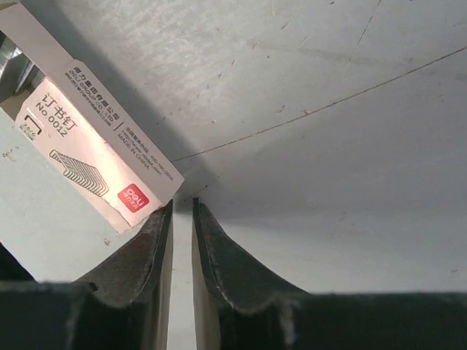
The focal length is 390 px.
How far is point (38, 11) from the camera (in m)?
0.12
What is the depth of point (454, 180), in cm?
11.1
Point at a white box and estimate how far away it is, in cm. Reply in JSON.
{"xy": [76, 123], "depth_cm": 12.1}
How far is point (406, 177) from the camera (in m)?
0.12
